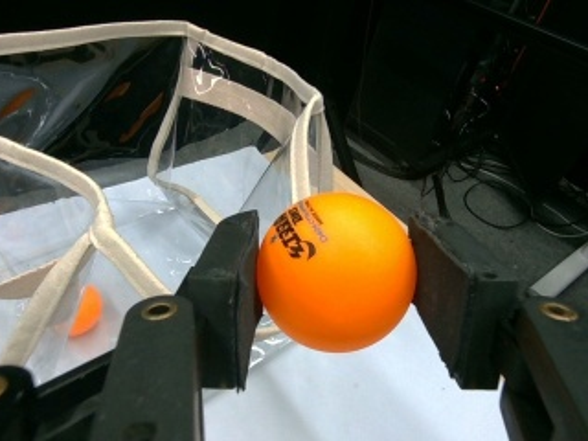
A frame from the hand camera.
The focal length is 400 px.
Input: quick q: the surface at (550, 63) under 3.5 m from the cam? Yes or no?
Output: yes
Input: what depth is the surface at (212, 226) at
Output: approximately 0.42 m
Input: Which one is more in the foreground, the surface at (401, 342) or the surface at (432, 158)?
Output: the surface at (401, 342)
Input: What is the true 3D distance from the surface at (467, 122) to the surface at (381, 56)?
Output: approximately 0.57 m
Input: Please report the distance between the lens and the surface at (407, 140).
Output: approximately 1.61 m
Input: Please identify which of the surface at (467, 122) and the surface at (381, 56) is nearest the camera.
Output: the surface at (381, 56)
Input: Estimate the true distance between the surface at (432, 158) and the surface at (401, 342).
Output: approximately 1.41 m
